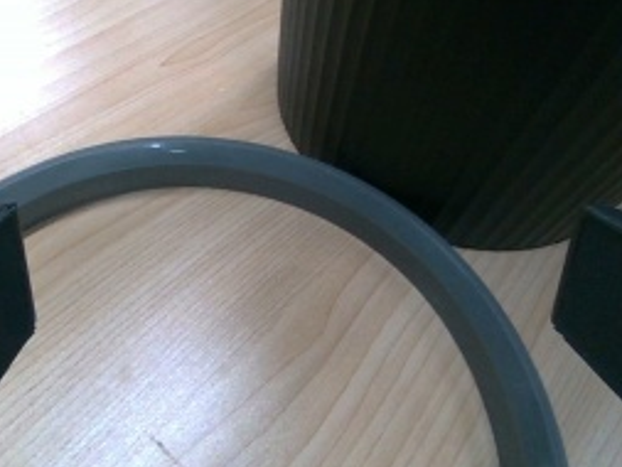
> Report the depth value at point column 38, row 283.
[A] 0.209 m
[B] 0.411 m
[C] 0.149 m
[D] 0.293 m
A
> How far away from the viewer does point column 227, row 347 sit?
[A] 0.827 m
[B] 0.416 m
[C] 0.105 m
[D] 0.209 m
D
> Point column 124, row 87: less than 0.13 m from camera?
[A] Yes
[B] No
B
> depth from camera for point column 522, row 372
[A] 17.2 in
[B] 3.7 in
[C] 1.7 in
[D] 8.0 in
D
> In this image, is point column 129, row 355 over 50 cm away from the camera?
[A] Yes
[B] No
B
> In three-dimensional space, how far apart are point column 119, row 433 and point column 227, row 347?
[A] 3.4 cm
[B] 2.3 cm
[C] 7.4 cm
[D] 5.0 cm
D
